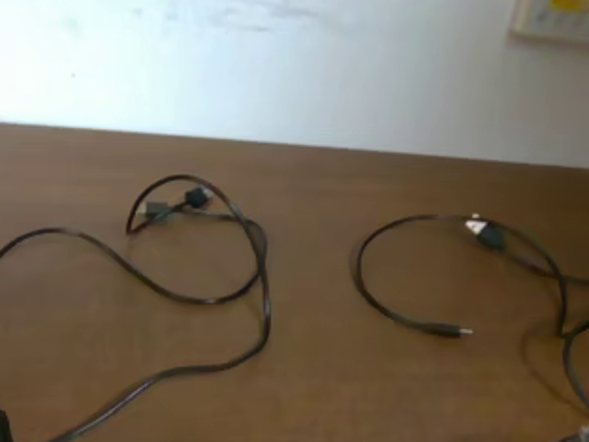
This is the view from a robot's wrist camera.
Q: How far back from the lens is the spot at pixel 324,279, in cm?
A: 43.4 cm
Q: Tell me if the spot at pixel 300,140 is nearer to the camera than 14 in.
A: nope
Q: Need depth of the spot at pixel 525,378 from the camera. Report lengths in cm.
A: 37.1 cm
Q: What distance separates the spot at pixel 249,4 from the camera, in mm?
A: 558 mm
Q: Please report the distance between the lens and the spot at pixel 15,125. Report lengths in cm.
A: 58.2 cm
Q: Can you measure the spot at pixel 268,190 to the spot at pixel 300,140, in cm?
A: 11.4 cm
